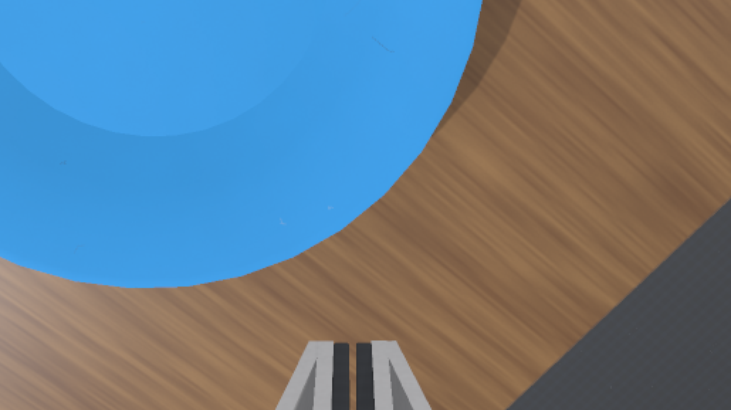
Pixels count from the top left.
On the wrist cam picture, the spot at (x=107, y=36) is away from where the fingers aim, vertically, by 23 millimetres up.
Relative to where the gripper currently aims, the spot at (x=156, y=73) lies 54 millimetres to the left and 12 millimetres up.
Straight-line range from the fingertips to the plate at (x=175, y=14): 140 millimetres.
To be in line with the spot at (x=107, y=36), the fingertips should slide 67 millimetres to the left.
